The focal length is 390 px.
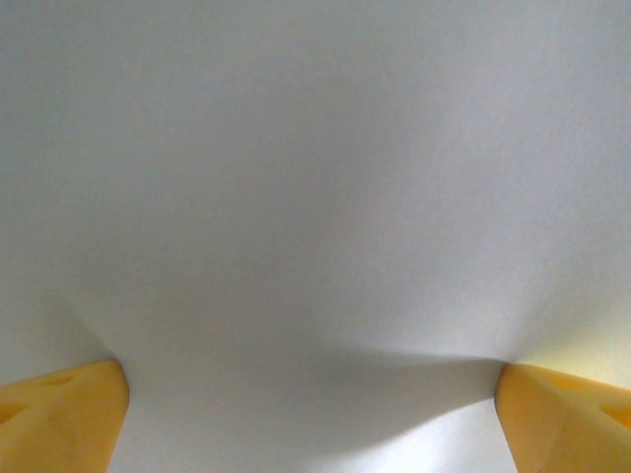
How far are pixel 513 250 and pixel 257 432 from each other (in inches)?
3.02

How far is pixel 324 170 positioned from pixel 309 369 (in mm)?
48

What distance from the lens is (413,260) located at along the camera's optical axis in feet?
0.243

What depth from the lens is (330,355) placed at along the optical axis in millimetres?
87

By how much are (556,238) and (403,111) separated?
0.127ft

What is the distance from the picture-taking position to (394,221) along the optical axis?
0.230 ft

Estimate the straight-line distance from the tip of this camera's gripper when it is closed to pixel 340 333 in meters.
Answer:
0.018

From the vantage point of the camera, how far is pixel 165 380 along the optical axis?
0.302 feet

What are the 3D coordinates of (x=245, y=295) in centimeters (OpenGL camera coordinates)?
(-1.3, -1.1, -7.9)

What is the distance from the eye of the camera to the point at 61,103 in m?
0.060

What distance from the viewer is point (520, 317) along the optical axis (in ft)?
0.265

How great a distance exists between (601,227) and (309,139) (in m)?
0.056

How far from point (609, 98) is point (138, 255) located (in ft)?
0.277

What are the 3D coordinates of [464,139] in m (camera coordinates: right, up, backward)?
(0.025, 0.016, -0.062)

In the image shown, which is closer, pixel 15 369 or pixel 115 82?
pixel 115 82

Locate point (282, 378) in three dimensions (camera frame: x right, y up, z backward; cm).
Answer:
(-0.6, -3.3, -9.1)

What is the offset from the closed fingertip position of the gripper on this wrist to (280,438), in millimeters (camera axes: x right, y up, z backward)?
(-8, -18, -9)

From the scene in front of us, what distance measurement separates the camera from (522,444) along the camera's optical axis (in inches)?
3.31

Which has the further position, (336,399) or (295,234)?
(336,399)

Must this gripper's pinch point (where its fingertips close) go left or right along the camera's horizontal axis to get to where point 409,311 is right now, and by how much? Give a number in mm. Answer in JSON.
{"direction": "right", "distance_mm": 20}

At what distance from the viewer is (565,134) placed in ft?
0.203

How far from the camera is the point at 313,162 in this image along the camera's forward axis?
6.5 cm

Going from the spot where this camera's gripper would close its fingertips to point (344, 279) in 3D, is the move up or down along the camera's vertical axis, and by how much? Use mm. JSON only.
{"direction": "up", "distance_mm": 26}
